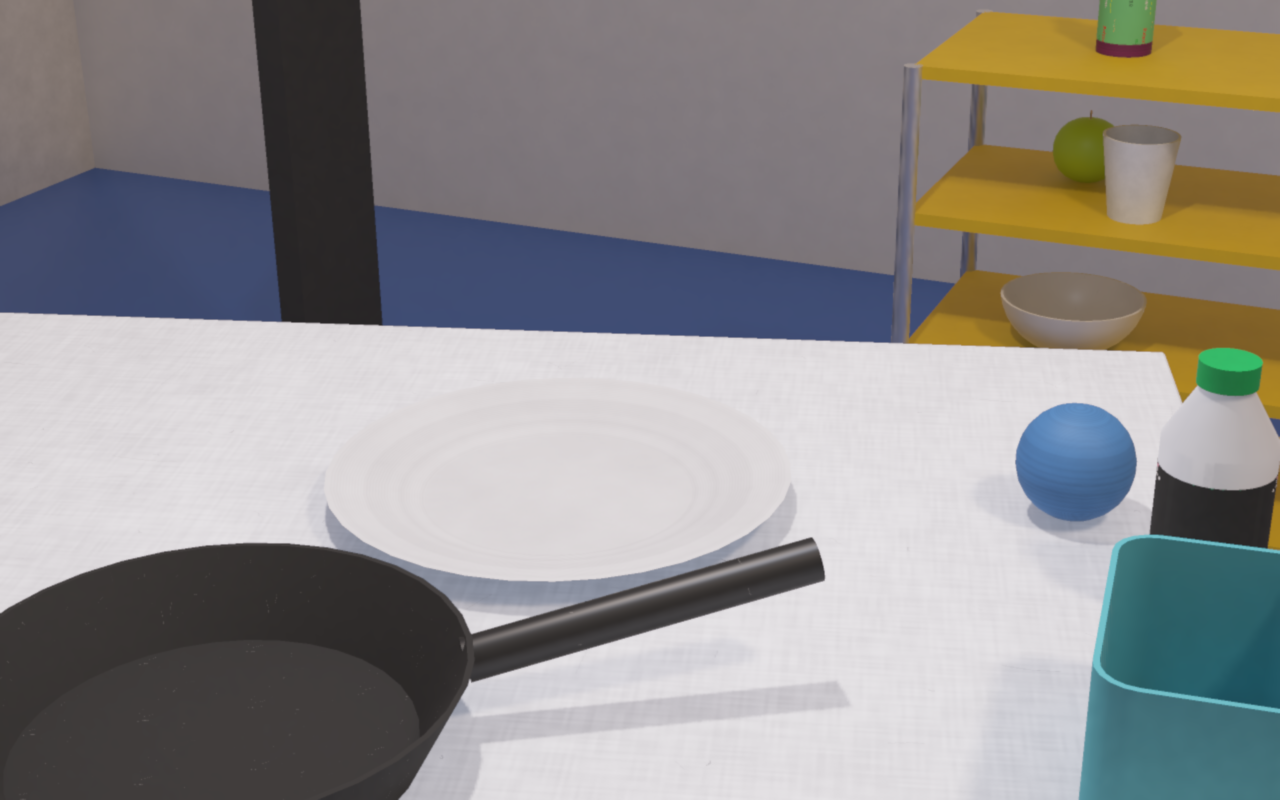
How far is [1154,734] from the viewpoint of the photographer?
0.746 m

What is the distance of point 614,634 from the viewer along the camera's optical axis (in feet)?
2.843

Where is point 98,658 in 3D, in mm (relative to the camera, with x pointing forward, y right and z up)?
(915, -264, -126)

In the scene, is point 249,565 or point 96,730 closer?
point 96,730

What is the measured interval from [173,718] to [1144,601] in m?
0.456

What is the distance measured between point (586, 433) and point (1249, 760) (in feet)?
1.710

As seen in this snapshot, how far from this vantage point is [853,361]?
128.0 cm

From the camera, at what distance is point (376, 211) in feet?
14.871

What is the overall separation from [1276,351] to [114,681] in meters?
1.691

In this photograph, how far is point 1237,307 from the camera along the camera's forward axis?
2.381 metres

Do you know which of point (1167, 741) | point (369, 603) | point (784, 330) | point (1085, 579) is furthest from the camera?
point (784, 330)

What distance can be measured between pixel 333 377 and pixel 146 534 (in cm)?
23.7

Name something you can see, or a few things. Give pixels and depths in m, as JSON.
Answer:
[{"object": "ball", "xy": [1076, 462], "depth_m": 1.021}]

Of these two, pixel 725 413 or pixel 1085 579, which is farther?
pixel 725 413

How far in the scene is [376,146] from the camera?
14.804 ft

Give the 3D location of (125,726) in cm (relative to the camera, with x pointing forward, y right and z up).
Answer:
(87.2, -23.9, -15.2)

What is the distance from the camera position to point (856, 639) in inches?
37.17

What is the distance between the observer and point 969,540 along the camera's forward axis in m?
1.040
